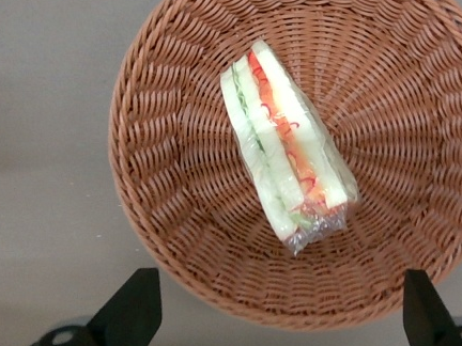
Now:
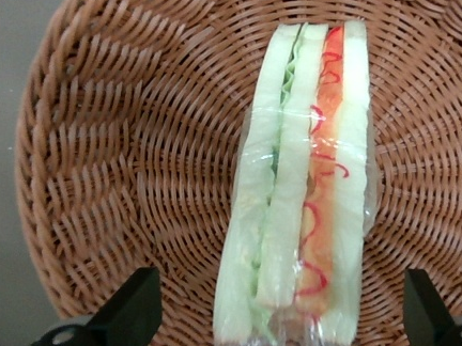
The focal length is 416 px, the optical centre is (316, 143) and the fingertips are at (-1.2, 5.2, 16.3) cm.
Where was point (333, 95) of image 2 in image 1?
[267, 91]
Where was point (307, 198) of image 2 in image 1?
[286, 150]
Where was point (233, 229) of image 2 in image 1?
[259, 189]
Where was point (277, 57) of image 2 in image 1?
[229, 91]
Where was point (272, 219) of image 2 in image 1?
[274, 171]
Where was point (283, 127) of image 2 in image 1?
[253, 125]
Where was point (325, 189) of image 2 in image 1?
[290, 139]
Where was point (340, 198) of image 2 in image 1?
[300, 138]
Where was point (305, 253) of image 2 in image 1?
[299, 175]
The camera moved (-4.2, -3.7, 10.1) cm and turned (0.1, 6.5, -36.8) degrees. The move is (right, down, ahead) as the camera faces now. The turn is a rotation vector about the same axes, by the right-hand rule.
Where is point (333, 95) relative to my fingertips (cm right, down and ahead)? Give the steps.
In image 1: (267, 91)
Lens distortion: small
Corrected for the turn = (267, 91) rotated by (-0.1, -6.5, 36.8) degrees = (263, 57)
Parallax in x = 263 - 333 = -70 px
Pixels from centre = 263 - 316 = -53 px
Depth = (focal length * move right - pixels from centre * move ahead) / parallax = (416 * (-4.2) - (-53) * 10.1) / (-70) = (-1747.2 - (-535.3)) / (-70) = -1211.9 / (-70) = 17.3 cm
Right of the camera = (x - centre x) * depth / focal length = (333 - 316) * 17.3 / 416 = 0.7 cm
Down from the camera = (y - centre y) * depth / focal length = (95 - 143) * 17.3 / 416 = -2.0 cm
Offset = (right, down, depth) - fingertips = (0.7, -2.0, 17.3) - (-1.2, 5.2, 16.3) = (1.9, -7.2, 1.0) cm
Would the fingertips close on that exact spot? no
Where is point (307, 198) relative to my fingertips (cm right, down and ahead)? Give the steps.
In image 1: (286, 150)
Lens distortion: small
Corrected for the turn = (286, 150) rotated by (-0.1, -6.5, 36.8) degrees = (243, 116)
Parallax in y = 116 - 198 = -82 px
Pixels from centre = 116 - 143 = -27 px
Depth = (focal length * move down - pixels from centre * move ahead) / parallax = (416 * (-3.7) - (-27) * 10.1) / (-82) = (-1539.2 - (-272.7)) / (-82) = -1266.5 / (-82) = 15.4 cm
Right of the camera = (x - centre x) * depth / focal length = (307 - 316) * 15.4 / 416 = -0.3 cm
Down from the camera = (y - centre y) * depth / focal length = (198 - 143) * 15.4 / 416 = 2.0 cm
Offset = (right, down, depth) - fingertips = (-0.3, 2.0, 15.4) - (-1.2, 5.2, 16.3) = (0.9, -3.2, -0.9) cm
Would the fingertips close on that exact spot? no
